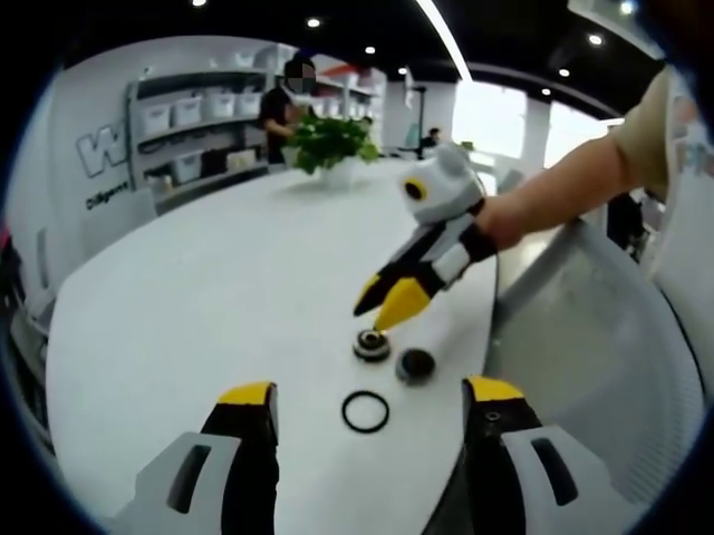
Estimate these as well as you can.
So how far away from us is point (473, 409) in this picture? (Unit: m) 0.079 m
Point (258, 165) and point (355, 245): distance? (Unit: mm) 2243 mm
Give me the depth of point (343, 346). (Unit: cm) 27.1 cm
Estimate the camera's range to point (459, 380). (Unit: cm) 23.0 cm
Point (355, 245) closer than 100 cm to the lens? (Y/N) Y
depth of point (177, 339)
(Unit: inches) 9.8 in
